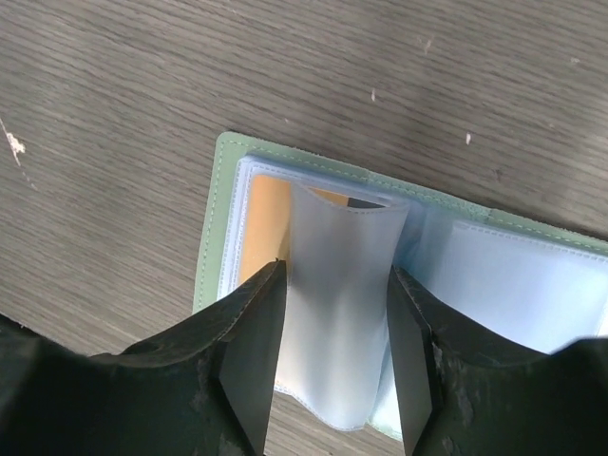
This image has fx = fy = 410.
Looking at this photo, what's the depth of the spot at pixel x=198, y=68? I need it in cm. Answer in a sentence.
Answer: The estimated depth of the spot at pixel x=198, y=68 from the camera is 15.7 centimetres.
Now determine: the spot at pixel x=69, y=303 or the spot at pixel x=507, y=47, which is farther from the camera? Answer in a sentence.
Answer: Of the pair the spot at pixel x=69, y=303 and the spot at pixel x=507, y=47, the one farther out is the spot at pixel x=69, y=303.
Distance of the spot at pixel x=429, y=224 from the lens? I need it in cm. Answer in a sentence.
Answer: By my estimate, the spot at pixel x=429, y=224 is 13.7 centimetres from the camera.
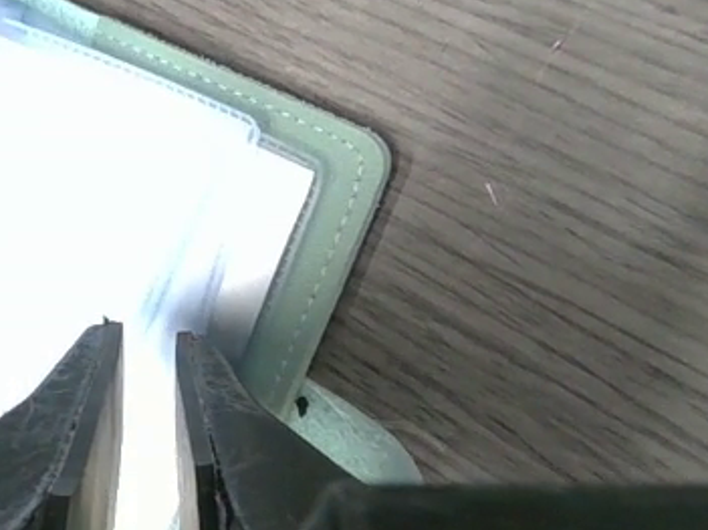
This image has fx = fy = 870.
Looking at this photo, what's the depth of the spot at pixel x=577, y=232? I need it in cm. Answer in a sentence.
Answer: The estimated depth of the spot at pixel x=577, y=232 from the camera is 12.7 centimetres.
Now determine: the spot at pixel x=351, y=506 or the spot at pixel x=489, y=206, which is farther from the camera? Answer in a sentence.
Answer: Of the pair the spot at pixel x=351, y=506 and the spot at pixel x=489, y=206, the one farther out is the spot at pixel x=489, y=206.
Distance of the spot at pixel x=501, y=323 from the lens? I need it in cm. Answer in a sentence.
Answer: By my estimate, the spot at pixel x=501, y=323 is 13.3 centimetres from the camera.
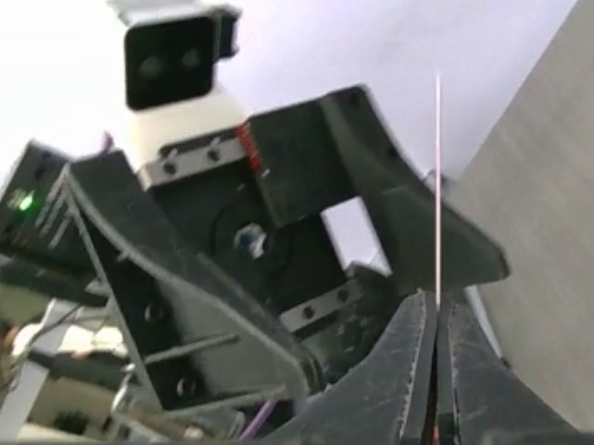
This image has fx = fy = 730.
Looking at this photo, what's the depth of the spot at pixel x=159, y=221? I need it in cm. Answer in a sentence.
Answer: The estimated depth of the spot at pixel x=159, y=221 from the camera is 27.4 centimetres.
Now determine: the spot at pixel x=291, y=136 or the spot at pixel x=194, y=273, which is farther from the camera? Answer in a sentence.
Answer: Of the pair the spot at pixel x=291, y=136 and the spot at pixel x=194, y=273, the one farther out is the spot at pixel x=291, y=136.
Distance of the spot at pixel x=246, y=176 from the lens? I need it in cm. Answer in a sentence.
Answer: By my estimate, the spot at pixel x=246, y=176 is 33.1 centimetres from the camera.
